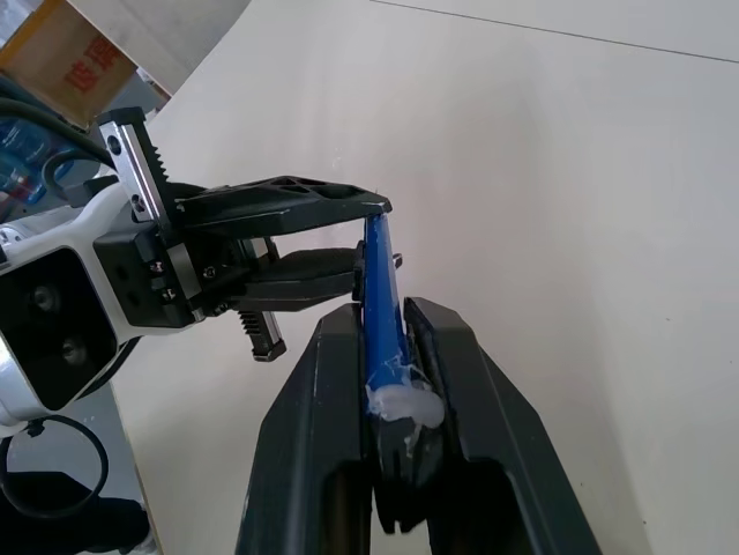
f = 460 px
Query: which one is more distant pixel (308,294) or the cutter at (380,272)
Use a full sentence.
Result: Checking pixel (308,294) against the cutter at (380,272), the farther from the camera turns out to be pixel (308,294).
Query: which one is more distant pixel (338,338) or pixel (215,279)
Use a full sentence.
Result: Checking pixel (338,338) against pixel (215,279), the farther from the camera turns out to be pixel (215,279).
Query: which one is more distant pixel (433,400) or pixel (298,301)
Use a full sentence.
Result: Checking pixel (433,400) against pixel (298,301), the farther from the camera turns out to be pixel (298,301).
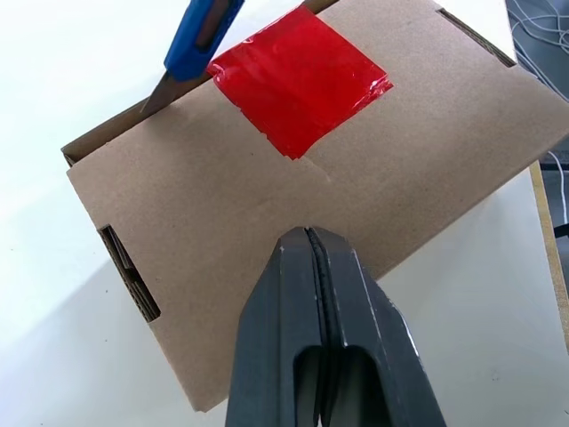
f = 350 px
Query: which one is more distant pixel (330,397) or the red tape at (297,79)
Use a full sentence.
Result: Checking pixel (330,397) against the red tape at (297,79), the farther from the camera turns out to be the red tape at (297,79).
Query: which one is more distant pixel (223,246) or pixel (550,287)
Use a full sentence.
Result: Checking pixel (223,246) against pixel (550,287), the farther from the camera turns out to be pixel (550,287).
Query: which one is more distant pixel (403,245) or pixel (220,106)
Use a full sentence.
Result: Checking pixel (403,245) against pixel (220,106), the farther from the camera turns out to be pixel (220,106).
